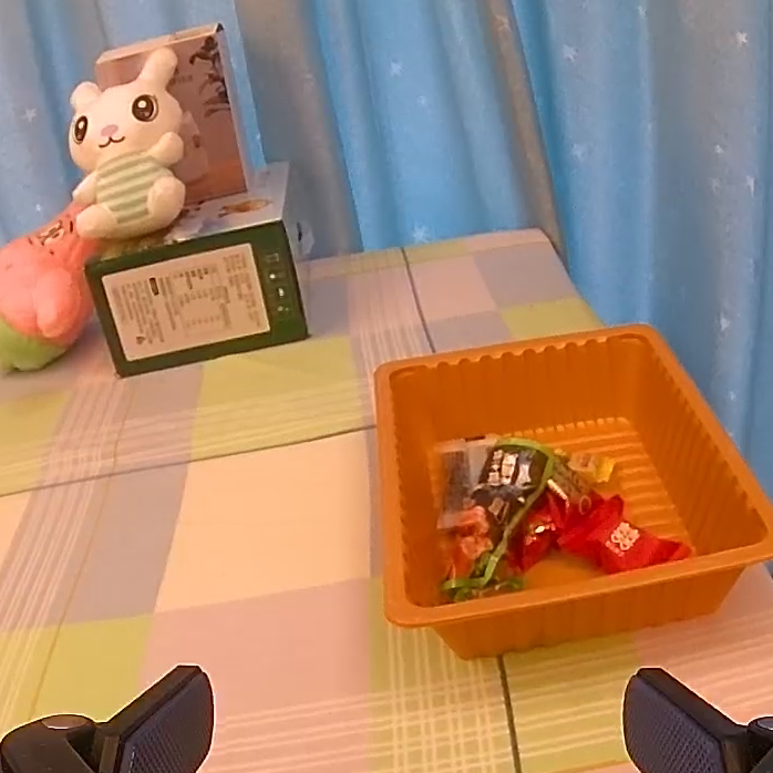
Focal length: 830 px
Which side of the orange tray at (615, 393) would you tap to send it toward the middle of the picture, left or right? Right.
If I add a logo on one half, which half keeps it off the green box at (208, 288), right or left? Right.
